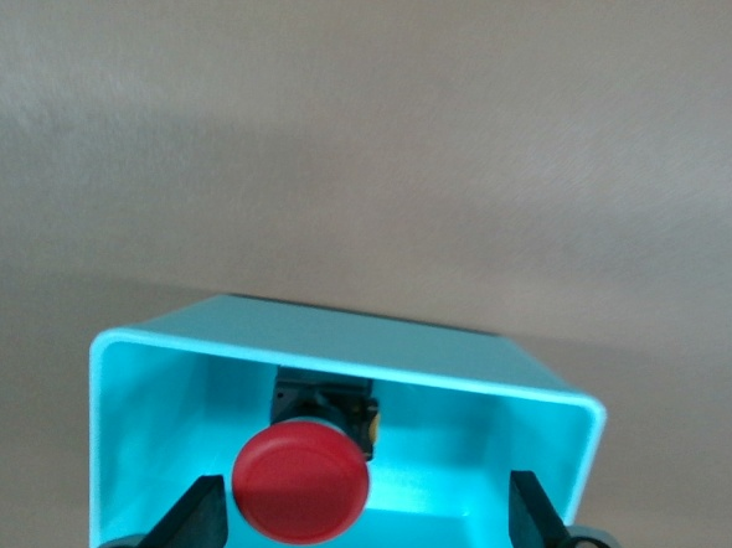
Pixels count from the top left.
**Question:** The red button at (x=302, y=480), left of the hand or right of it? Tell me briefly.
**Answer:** Left, that's it.

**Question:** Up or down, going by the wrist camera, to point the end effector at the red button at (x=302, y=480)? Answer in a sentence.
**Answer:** The gripper should go up.

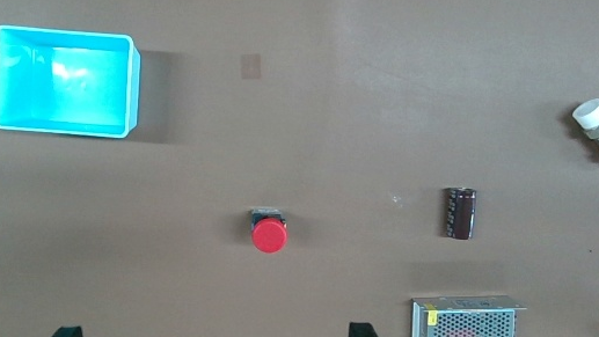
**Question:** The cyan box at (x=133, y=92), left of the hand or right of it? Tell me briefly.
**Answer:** Left, that's it.

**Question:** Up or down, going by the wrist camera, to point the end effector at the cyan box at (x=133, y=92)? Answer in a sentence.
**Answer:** The gripper should go up.

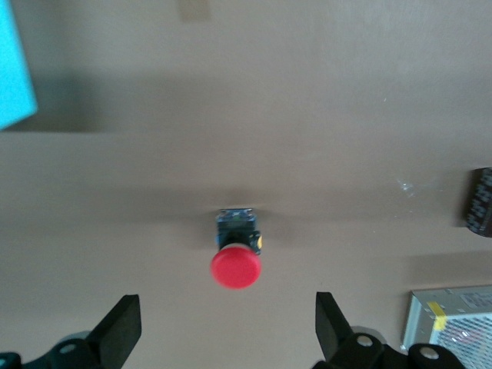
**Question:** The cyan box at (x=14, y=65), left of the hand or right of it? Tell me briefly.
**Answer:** Left, that's it.

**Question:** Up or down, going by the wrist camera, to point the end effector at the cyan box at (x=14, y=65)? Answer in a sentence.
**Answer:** The gripper should go up.

